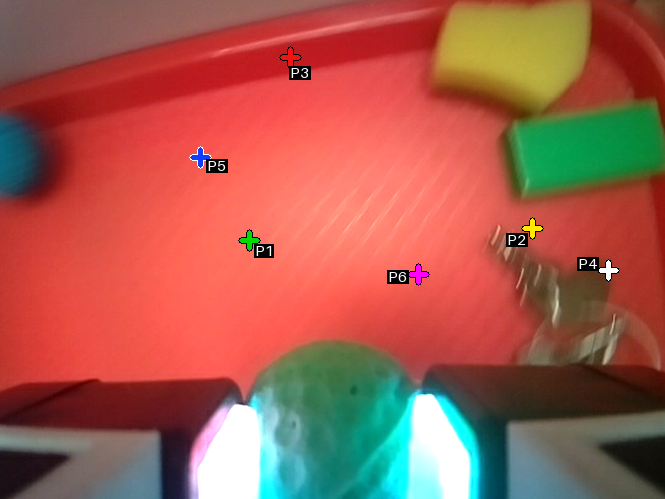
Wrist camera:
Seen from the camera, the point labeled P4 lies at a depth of 0.18m.
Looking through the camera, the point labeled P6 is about 0.18m away.
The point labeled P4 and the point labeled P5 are 0.19m apart.
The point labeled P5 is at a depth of 0.18m.
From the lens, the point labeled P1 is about 0.18m away.
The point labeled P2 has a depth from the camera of 0.18m.
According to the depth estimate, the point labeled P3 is 0.18m from the camera.
